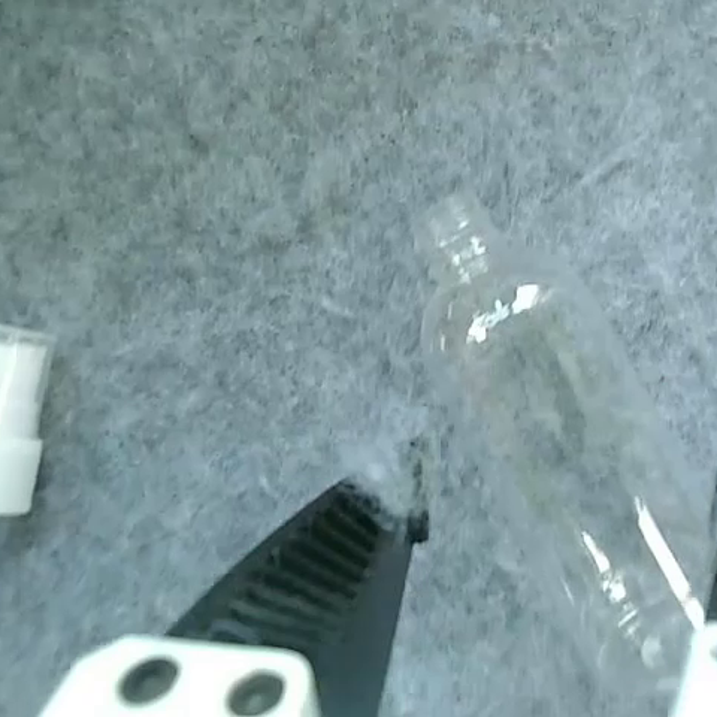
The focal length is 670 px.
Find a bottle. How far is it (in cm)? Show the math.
Location: (528, 359)
Endpoints: (490, 480), (649, 397)
Apparent size = sqrt((649 - 490)**2 + (480 - 397)**2) = 179 px
True size ~ 4.6 cm
Distance from the camera = focal length * true size / apparent size = 670 * 4.6 / 179 = 17.2 cm
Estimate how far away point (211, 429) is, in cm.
16.9
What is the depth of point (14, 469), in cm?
15.2
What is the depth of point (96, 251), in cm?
16.9
